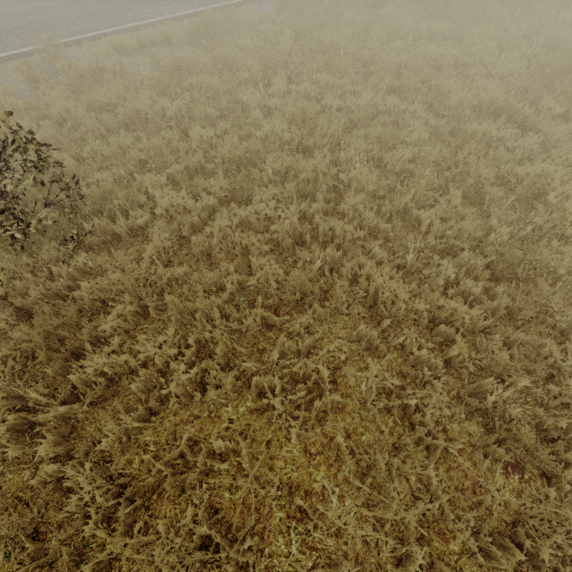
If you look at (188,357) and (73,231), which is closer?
(188,357)

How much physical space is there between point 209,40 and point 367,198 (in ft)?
25.4

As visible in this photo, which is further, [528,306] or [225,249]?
[225,249]

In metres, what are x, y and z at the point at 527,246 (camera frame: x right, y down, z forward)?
(3.29, -0.54, 3.89)

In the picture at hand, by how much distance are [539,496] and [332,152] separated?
217 inches

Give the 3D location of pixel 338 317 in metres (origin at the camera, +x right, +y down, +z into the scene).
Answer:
(0.67, 0.41, 3.69)

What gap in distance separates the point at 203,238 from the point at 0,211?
8.07ft

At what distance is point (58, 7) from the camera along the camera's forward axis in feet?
35.6

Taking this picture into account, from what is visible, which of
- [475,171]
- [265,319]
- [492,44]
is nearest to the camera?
[265,319]

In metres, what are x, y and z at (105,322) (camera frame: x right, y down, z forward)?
(-2.09, 0.42, 3.30)

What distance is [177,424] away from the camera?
3.06m

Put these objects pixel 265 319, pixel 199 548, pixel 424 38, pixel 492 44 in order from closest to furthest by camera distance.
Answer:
pixel 199 548
pixel 265 319
pixel 492 44
pixel 424 38

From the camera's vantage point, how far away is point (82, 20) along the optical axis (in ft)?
32.8

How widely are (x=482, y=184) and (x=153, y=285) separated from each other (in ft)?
18.1

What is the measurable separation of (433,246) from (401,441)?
2638mm

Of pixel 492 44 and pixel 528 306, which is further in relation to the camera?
pixel 492 44

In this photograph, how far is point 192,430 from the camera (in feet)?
9.63

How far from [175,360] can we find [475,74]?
28.5ft

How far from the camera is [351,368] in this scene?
321cm

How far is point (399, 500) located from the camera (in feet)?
8.63

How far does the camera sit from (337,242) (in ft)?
13.3

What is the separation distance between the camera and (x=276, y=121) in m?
5.20

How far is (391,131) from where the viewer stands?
217 inches
